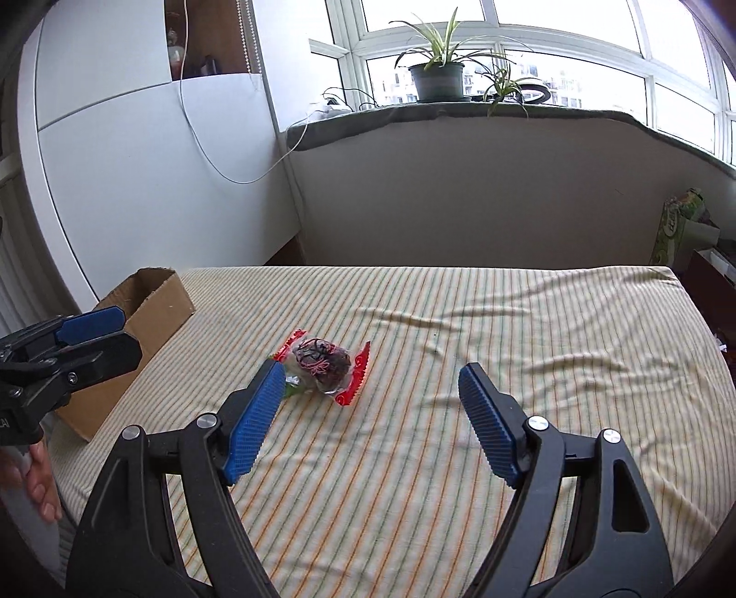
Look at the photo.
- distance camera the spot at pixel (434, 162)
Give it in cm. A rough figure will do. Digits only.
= 61
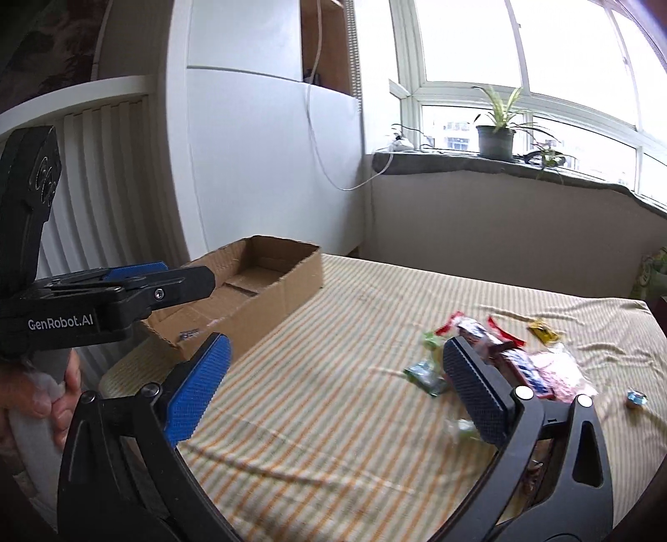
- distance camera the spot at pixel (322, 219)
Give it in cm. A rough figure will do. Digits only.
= 68
